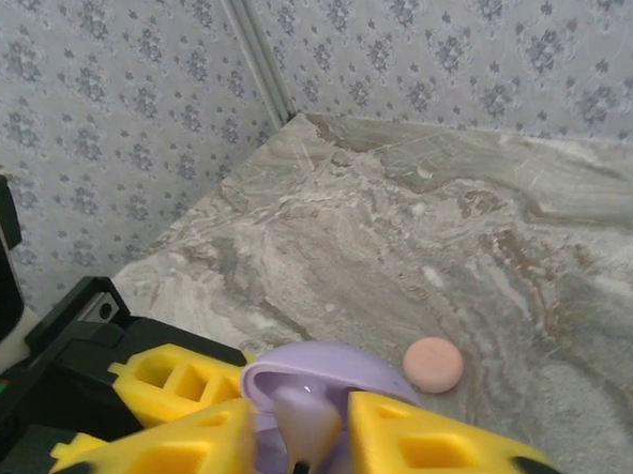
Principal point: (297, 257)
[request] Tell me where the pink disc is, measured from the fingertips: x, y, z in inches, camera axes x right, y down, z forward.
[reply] (4.5, 2.1, 10.3)
